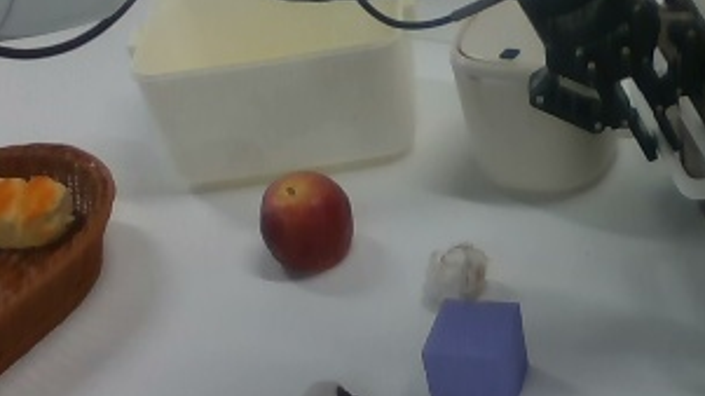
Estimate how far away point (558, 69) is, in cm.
96.2
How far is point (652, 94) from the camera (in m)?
0.979
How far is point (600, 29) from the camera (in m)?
0.916
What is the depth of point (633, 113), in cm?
100.4
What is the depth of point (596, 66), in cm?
95.3
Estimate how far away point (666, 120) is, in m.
0.997
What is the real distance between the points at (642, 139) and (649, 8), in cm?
9.9
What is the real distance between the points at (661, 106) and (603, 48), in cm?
6.4
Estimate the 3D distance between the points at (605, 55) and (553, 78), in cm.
4.1
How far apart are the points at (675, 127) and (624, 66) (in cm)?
6.9
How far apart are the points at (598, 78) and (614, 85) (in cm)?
2.0
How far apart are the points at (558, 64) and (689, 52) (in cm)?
8.9
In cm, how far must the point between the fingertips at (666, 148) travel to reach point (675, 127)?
2.5
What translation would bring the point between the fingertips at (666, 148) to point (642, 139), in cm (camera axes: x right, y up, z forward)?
-1.8, 0.7, -2.0
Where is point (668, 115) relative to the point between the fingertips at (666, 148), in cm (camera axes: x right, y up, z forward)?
0.0, 2.3, -2.6
